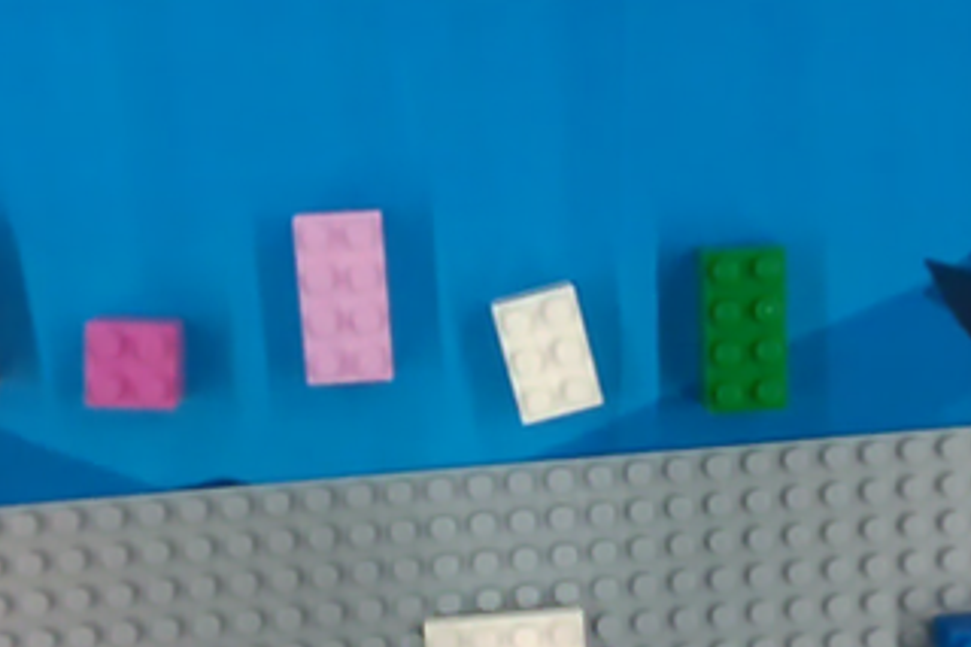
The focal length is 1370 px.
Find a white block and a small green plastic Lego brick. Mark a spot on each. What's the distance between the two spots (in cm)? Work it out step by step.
White block: at (541, 323), depth ≈ 26.0 cm
Small green plastic Lego brick: at (744, 274), depth ≈ 26.3 cm
Gap in the image plane ≈ 4.0 cm
Depth gap = 26.3 - 26.0 = 0.3 cm
Total distance = √(gap in the image plane² + depth gap²) = √(4.0² + 0.3²) = 4.0 cm
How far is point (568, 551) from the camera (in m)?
0.277
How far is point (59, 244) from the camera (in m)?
0.260
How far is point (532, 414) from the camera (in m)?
0.263
